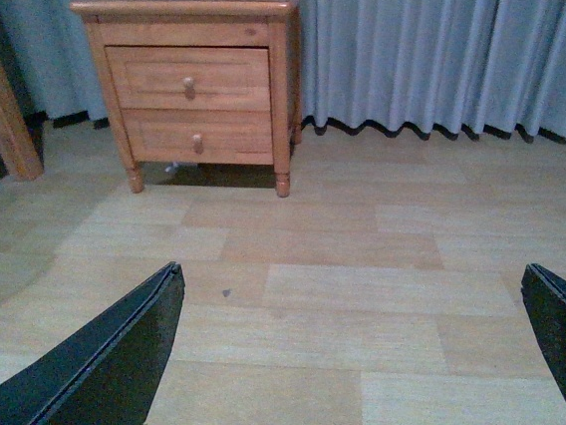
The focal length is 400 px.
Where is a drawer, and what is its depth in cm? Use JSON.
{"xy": [154, 78], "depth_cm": 91.3}
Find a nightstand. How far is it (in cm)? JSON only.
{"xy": [199, 66], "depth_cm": 89.2}
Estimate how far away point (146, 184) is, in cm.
116.4
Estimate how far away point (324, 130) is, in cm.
146.0
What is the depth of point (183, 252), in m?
0.914
